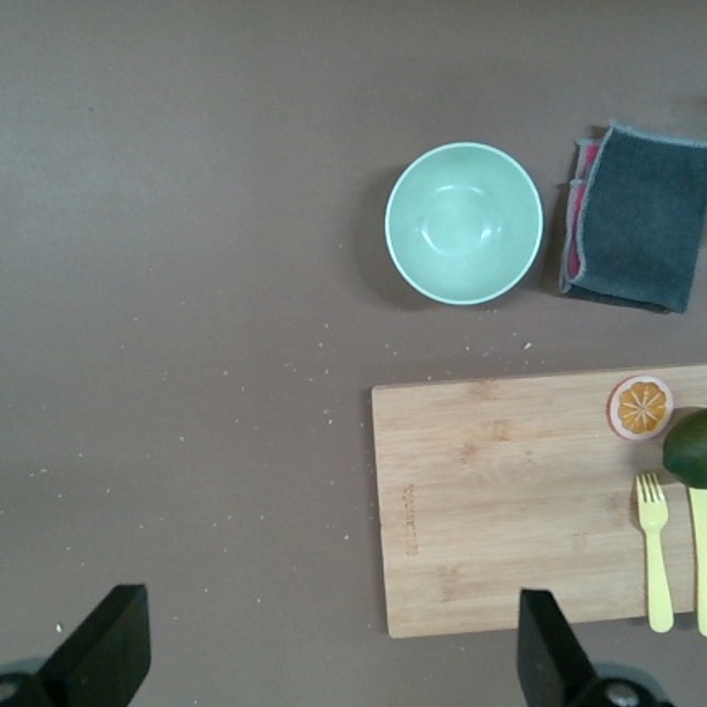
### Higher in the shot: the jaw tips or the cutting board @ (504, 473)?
The cutting board @ (504, 473).

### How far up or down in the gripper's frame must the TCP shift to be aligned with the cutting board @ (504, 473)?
Down 73 mm.

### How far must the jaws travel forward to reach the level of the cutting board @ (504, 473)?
386 mm.

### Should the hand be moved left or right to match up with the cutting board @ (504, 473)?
Right.

